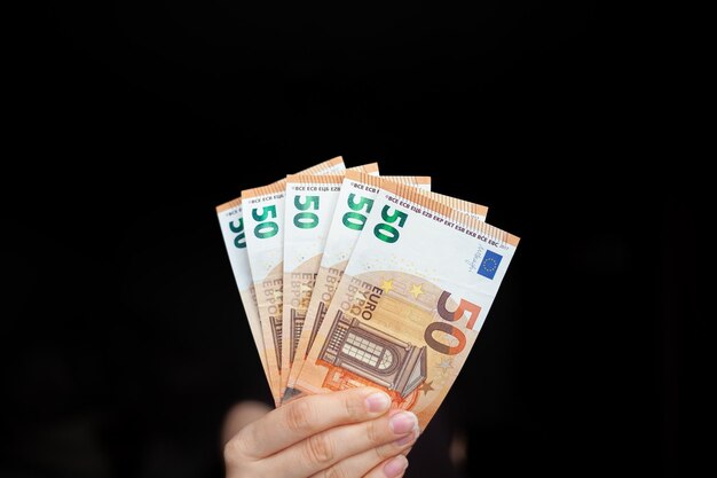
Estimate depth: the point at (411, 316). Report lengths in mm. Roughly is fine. It's about 380 mm away.
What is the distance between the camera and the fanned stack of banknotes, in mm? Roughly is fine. Its depth is about 379 mm.
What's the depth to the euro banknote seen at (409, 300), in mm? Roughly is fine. Its depth is about 380 mm.
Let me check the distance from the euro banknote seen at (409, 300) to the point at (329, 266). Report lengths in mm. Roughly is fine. Approximately 44 mm.
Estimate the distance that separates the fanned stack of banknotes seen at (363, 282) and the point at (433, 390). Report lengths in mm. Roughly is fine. That's roughly 64 mm.
